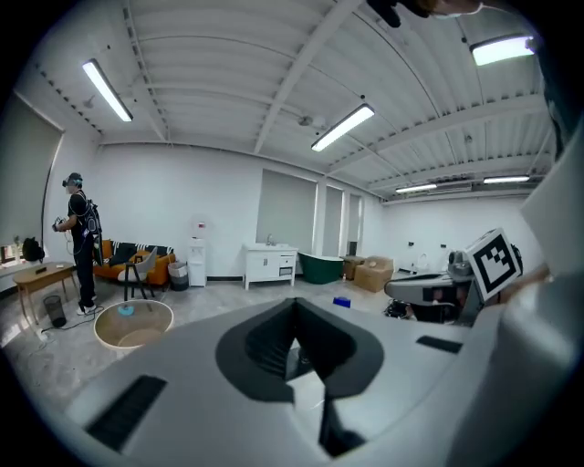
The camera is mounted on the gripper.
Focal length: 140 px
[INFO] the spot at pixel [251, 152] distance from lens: 2.40 m.
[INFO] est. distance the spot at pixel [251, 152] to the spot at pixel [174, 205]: 1.73 m.
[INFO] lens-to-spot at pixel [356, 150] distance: 2.33 m.
